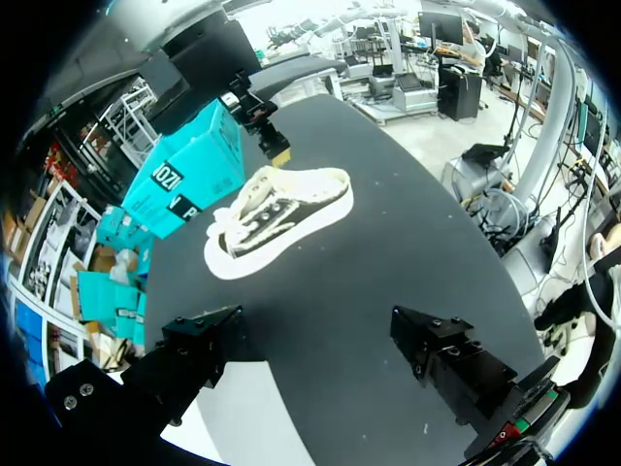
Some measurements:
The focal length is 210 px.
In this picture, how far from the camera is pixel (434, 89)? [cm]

143.5

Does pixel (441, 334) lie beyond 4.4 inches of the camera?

nope

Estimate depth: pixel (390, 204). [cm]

31.1

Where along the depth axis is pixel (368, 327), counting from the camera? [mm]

228

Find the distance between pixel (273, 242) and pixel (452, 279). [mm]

255

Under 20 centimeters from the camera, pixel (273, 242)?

nope

